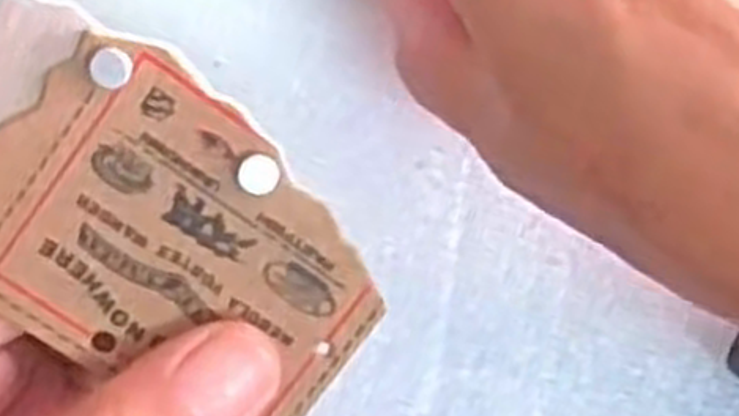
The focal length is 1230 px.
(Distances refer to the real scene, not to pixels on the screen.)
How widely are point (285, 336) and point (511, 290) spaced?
0.246 ft

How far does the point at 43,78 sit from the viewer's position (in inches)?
8.01

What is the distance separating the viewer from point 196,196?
0.690 ft

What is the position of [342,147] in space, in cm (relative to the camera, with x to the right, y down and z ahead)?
(-0.6, -1.4, 28.3)

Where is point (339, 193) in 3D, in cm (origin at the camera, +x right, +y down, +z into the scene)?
(-0.7, -0.3, 28.0)

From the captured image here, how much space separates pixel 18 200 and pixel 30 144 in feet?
0.034

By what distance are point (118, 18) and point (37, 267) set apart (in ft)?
0.296

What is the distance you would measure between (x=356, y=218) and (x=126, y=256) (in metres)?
0.077

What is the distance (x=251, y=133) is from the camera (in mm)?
207

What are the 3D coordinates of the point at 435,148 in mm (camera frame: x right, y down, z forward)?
(15, -14, 285)

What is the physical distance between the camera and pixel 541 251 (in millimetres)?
280

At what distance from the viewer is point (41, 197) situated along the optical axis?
209mm

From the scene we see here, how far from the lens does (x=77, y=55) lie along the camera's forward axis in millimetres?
202

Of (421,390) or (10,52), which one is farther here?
(421,390)

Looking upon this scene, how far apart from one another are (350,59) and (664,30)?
0.104 meters

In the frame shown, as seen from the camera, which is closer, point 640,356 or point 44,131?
point 44,131

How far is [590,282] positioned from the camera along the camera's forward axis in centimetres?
27.9

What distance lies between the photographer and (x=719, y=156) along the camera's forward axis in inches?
7.79

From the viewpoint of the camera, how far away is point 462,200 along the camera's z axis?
0.282 metres
